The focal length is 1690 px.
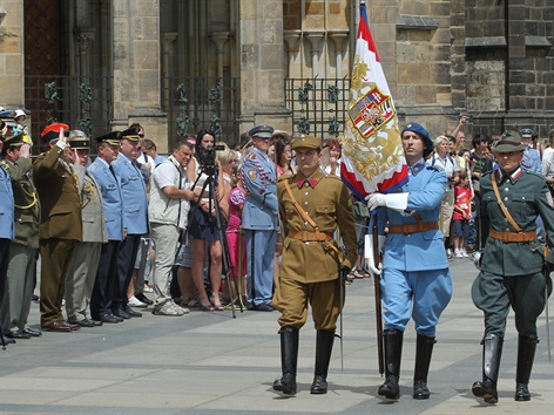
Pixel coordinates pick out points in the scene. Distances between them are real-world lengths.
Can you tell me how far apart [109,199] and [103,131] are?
10.0 m

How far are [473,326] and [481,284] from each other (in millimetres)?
4252

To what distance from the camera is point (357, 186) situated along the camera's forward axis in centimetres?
1203

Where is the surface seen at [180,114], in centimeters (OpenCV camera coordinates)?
(-155, -149, 2695)

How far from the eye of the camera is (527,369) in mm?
11312

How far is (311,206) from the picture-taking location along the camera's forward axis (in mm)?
11923

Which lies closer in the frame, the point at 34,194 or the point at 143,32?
the point at 34,194

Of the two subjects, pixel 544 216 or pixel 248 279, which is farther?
pixel 248 279

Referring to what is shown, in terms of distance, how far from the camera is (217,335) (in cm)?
1526

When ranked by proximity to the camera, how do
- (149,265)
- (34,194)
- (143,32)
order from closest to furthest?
(34,194) < (149,265) < (143,32)

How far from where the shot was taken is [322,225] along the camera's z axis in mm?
11908

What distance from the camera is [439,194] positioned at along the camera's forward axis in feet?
38.0

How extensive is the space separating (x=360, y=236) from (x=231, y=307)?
4.28 m

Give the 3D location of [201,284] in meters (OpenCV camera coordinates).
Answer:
(-0.78, 0.79, 17.40)

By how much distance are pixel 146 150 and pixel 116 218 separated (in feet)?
10.9

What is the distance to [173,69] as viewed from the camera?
2795 cm

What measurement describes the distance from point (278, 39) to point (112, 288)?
10566mm

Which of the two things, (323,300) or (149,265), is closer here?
(323,300)

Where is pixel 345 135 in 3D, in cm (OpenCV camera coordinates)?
(50, -53, 1228)

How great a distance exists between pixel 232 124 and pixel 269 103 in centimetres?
116

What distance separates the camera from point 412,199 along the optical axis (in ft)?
37.7

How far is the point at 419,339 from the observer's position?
1146 centimetres

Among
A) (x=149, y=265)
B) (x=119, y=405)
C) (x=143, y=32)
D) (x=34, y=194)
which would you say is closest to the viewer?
(x=119, y=405)
